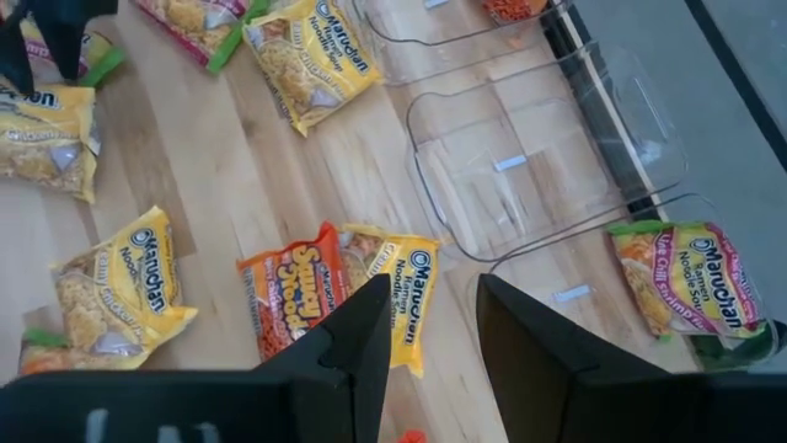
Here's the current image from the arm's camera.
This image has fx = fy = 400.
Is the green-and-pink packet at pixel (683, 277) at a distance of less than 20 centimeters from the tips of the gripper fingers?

No

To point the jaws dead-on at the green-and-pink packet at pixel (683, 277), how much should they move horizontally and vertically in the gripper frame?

Right 27.8 centimeters, down 13.4 centimeters

